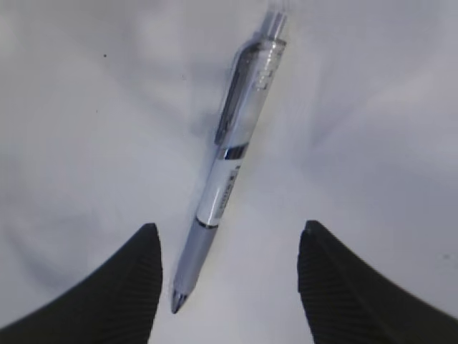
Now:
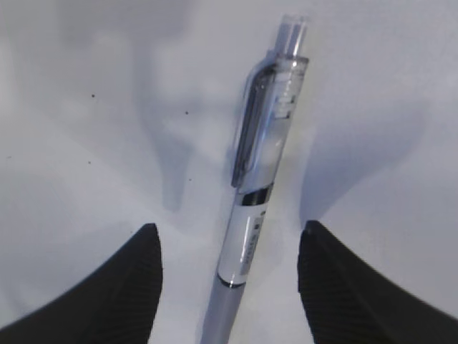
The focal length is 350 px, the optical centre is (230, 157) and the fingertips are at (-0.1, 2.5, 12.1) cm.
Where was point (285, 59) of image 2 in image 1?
[267, 40]
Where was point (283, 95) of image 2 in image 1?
[263, 69]
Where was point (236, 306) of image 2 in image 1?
[209, 244]
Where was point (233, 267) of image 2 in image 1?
[210, 212]
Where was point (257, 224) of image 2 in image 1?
[232, 175]
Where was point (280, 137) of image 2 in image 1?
[258, 104]
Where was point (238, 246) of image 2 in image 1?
[215, 194]
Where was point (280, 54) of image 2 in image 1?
[264, 35]
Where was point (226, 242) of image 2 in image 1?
[205, 190]
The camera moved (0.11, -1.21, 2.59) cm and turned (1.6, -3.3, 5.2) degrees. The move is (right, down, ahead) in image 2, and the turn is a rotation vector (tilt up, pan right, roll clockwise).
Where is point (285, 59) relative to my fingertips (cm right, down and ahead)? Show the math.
In image 1: (267, 40)
Lens distortion: small
Without the rotation = (267, 40) rotated by (-1.6, 3.3, -5.2) degrees = (277, 46)
Shift in y = 46 − 59 = -13 px
Pixels from centre = 46 − 157 = -111 px
Depth = (focal length × move down − pixels from centre × move ahead) / shift = (350 × (-1.21) − (-111) × 2.59) / (-13) = (-423.5 − (-287.49)) / (-13) = -136.01 / (-13) = 10.5 cm
Right of the camera = (x − centre x) × depth / focal length = (285 − 230) × 10.5 / 350 = 1.6 cm
Down from the camera = (y − centre y) × depth / focal length = (59 − 157) × 10.5 / 350 = -2.9 cm
From the fingertips = (right, down, depth) − fingertips = (1.6, -2.9, 10.5) − (-0.1, 2.5, 12.1) = (1.7, -5.4, -1.6) cm
Would the fingertips close on that exact spot? no
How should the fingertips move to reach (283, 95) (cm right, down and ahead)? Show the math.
In image 1: (263, 69)
Lens distortion: small
Without the rotation = (263, 69) rotated by (-1.6, 3.3, -5.2) degrees = (275, 75)
Shift in y = 75 − 95 = -20 px
Pixels from centre = 75 − 157 = -82 px
Depth = (focal length × move down − pixels from centre × move ahead) / shift = (350 × (-1.21) − (-82) × 2.59) / (-20) = (-423.5 − (-212.38)) / (-20) = -211.12 / (-20) = 10.6 cm
Right of the camera = (x − centre x) × depth / focal length = (283 − 230) × 10.6 / 350 = 1.6 cm
Down from the camera = (y − centre y) × depth / focal length = (95 − 157) × 10.6 / 350 = -1.9 cm
From the fingertips = (right, down, depth) − fingertips = (1.6, -1.9, 10.6) − (-0.1, 2.5, 12.1) = (1.7, -4.4, -1.5) cm
Would the fingertips close on that exact spot? no
